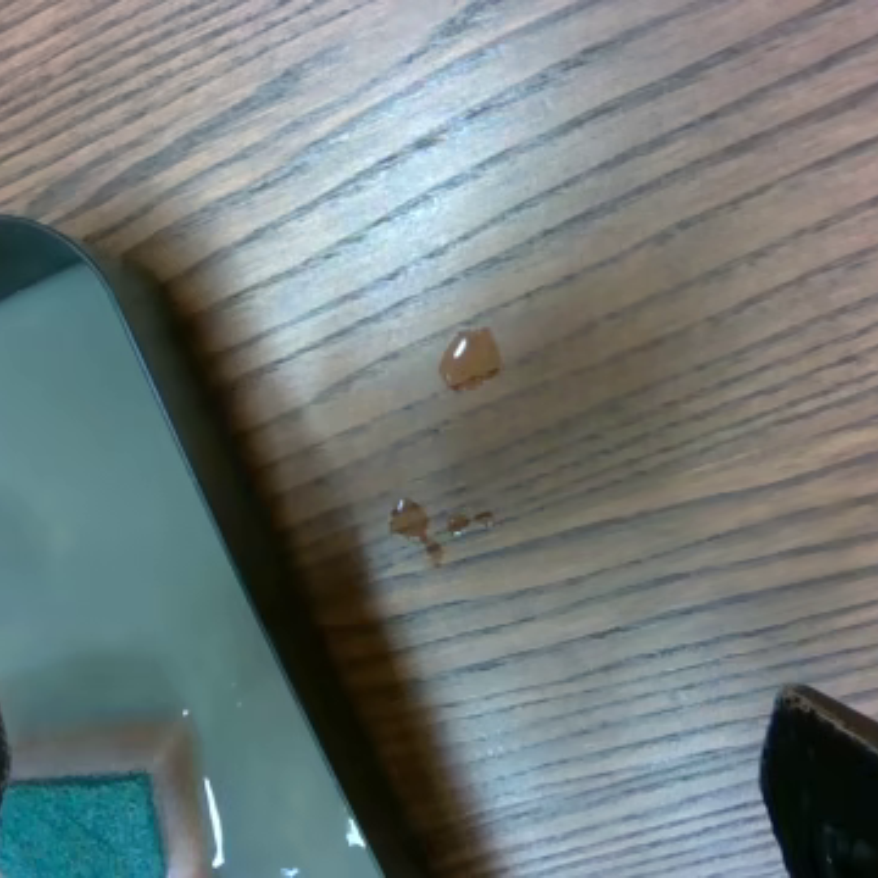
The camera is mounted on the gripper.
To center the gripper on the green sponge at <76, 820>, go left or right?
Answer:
Left
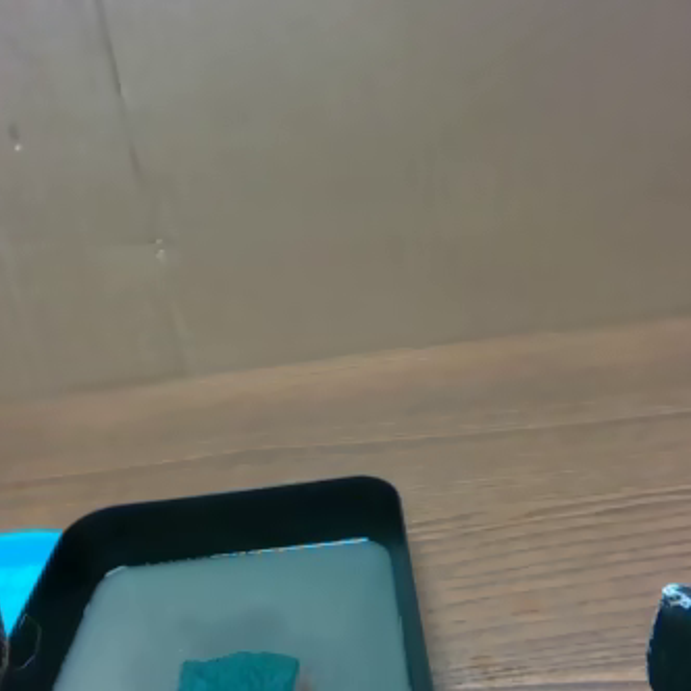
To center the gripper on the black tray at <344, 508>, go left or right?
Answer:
Right
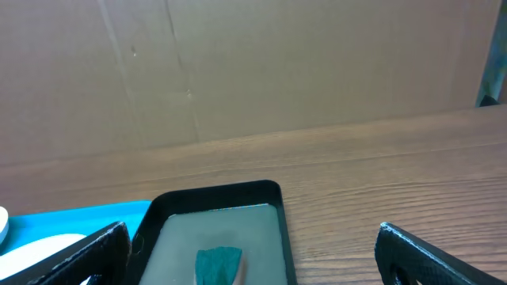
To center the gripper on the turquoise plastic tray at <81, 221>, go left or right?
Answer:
Left
